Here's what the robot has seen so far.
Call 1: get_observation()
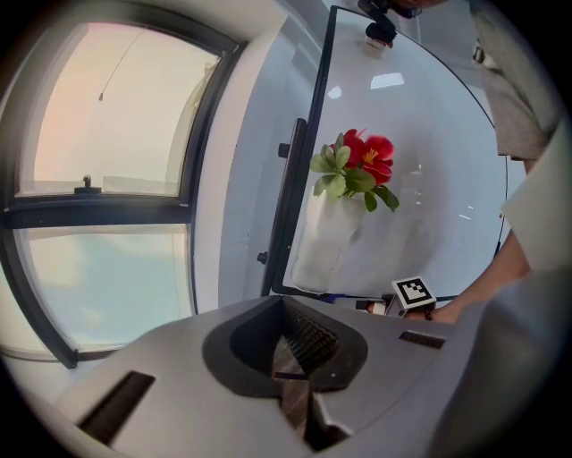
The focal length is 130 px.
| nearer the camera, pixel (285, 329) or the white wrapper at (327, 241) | Pixel (285, 329) |
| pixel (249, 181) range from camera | 36.2 cm |
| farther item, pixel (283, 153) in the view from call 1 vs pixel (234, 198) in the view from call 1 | Pixel (234, 198) in the view from call 1 |
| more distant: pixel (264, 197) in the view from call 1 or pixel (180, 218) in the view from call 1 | Pixel (180, 218) in the view from call 1 |
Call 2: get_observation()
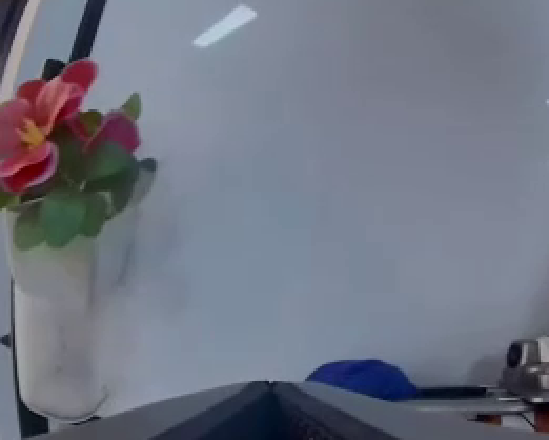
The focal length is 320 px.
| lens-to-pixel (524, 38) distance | 23.3 cm |
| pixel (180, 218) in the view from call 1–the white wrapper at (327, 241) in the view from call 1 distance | 58.8 cm |
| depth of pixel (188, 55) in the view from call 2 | 24.0 cm |
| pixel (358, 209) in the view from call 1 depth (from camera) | 16.1 cm |
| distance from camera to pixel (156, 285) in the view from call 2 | 24.8 cm |
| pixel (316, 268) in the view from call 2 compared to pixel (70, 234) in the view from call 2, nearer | Pixel (70, 234) in the view from call 2 |
